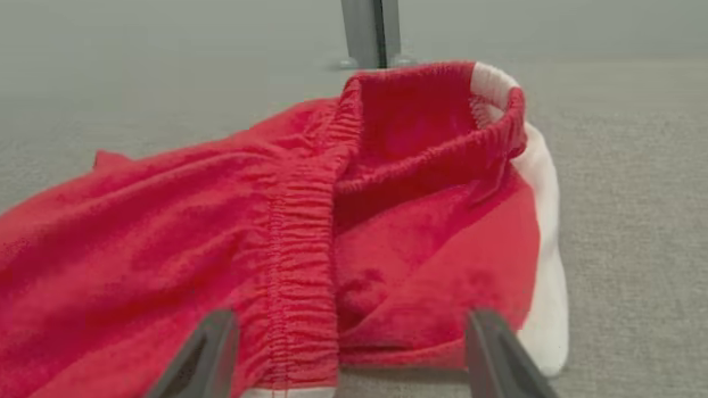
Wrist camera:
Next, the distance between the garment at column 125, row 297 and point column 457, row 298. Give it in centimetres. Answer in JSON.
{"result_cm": 9.5}
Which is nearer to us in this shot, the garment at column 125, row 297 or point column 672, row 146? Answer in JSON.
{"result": "garment at column 125, row 297"}
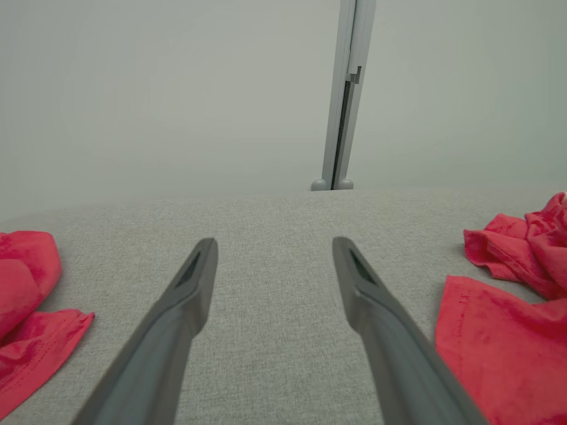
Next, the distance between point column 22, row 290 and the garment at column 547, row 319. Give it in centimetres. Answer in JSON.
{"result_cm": 36.6}
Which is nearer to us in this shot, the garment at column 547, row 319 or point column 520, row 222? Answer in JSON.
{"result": "garment at column 547, row 319"}
